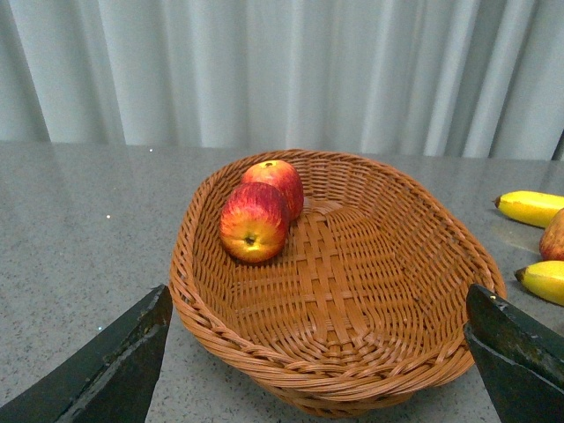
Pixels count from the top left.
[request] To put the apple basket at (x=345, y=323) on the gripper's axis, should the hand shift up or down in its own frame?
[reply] Down.
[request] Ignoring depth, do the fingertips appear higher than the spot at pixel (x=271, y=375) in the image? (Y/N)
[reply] Y.
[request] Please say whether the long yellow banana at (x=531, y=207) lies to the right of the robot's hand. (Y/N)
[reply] Y.
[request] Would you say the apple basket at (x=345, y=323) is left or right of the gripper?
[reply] Right.
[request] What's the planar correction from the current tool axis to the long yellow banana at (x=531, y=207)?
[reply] Right 29.9 cm and down 13.5 cm.
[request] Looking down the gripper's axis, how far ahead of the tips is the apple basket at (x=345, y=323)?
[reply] ~11.7 cm.
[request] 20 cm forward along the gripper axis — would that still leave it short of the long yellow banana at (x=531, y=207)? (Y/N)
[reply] Y.
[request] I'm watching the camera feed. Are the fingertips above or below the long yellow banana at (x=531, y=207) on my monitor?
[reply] Below.
